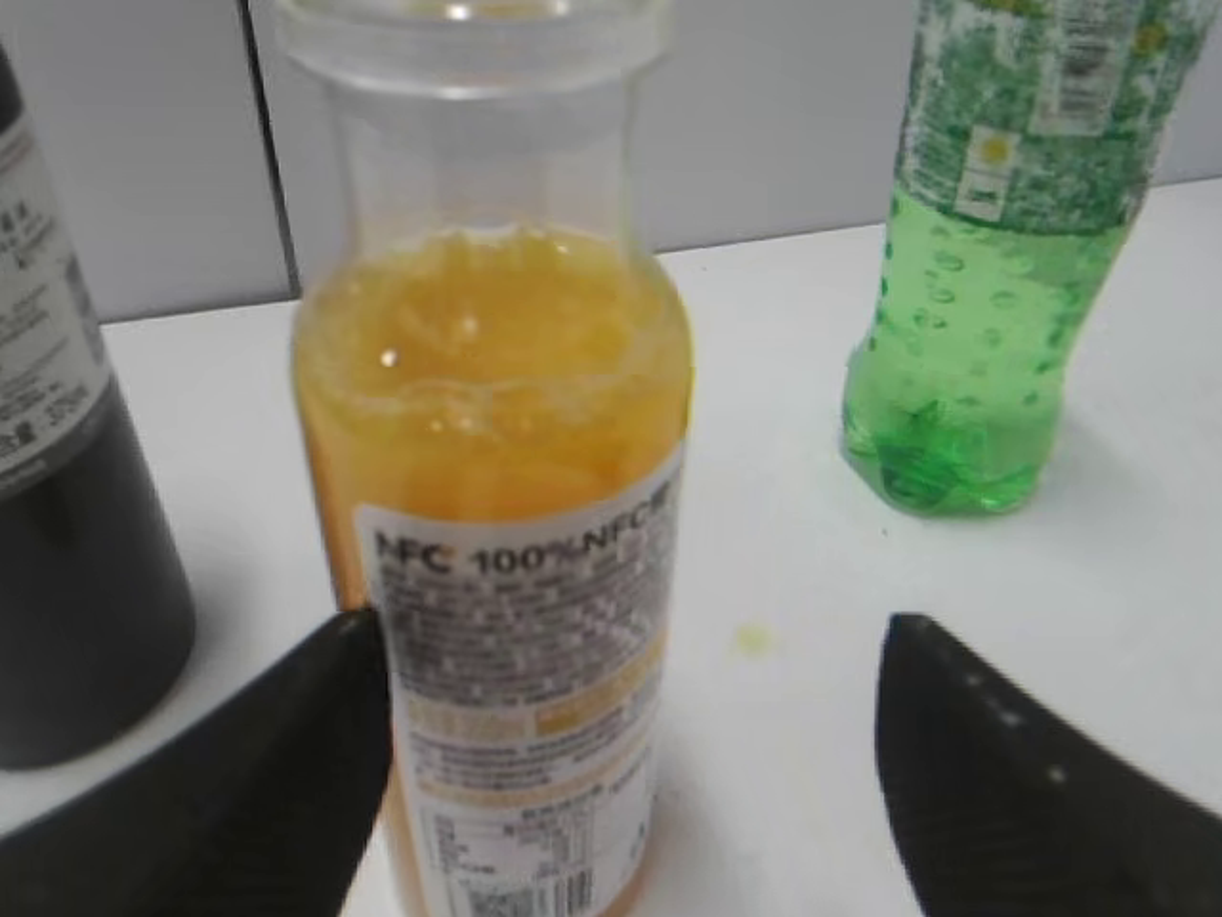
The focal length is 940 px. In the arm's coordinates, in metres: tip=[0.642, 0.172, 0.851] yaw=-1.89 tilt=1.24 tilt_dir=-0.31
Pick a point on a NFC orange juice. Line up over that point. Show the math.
NFC orange juice: at (499, 574)
Going straight down, the gripper lands at: (631, 791)
Offset right in the picture ≈ -0.015 m
Offset up in the picture ≈ 0.001 m
Picture right, in the arm's axes = (cos(yaw), sin(yaw)) = (cos(-1.89), sin(-1.89)) = (-0.314, -0.949)
Picture up, in the arm's axes = (-sin(yaw), cos(yaw)) = (0.949, -0.314)
Move = offset right × picture right + offset up × picture up = -0.015 × (-0.314, -0.949) + 0.001 × (0.949, -0.314) = (0.006, 0.014) m
Target = tip + move = (0.642, 0.172) + (0.006, 0.014) = (0.648, 0.186) m
Distance to move = √(0.006² + 0.014²) = 0.015 m
Lined up before moving (within 0.02 m)? 0.015 < 0.02, so yes
